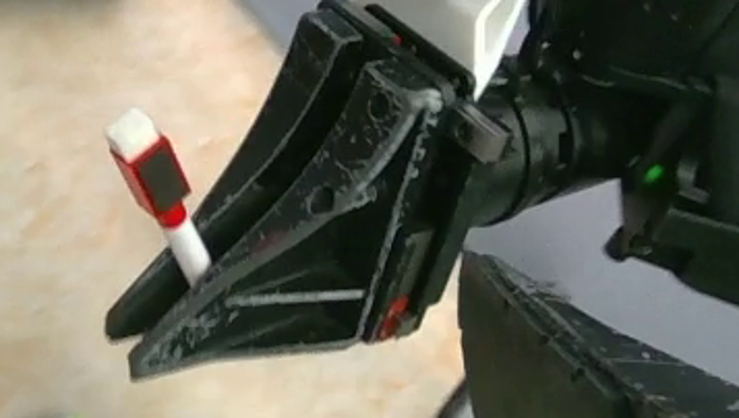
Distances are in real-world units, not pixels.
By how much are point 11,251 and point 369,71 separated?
0.337m

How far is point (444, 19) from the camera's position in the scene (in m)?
0.265

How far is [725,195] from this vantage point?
1.058 ft

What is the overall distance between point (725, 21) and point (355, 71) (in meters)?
0.117

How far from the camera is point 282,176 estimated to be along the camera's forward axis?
0.927ft

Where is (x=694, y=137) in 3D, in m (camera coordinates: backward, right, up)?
(-0.331, 0.111, 0.025)

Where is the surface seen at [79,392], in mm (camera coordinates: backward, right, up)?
(-494, -164, -104)

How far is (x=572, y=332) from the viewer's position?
0.113m

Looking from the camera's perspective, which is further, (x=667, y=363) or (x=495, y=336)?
(x=495, y=336)

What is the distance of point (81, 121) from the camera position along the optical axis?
598mm

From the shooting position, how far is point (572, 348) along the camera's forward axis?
4.27 inches

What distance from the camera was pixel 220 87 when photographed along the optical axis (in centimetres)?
70.9

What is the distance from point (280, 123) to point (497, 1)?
0.075 metres

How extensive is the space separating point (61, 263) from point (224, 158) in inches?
6.90

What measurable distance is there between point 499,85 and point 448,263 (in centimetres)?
6.4

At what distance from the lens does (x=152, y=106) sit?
0.648 meters

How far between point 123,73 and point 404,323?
0.417 meters

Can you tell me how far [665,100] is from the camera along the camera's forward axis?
323mm

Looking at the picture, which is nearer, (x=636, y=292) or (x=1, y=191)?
(x=1, y=191)

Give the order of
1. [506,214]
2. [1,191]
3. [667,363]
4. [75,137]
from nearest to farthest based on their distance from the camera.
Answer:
1. [667,363]
2. [506,214]
3. [1,191]
4. [75,137]

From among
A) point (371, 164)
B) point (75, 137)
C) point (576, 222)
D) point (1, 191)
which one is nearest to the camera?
point (371, 164)

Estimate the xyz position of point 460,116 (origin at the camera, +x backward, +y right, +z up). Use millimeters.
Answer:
(-260, 25, 26)

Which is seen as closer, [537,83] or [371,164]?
[371,164]
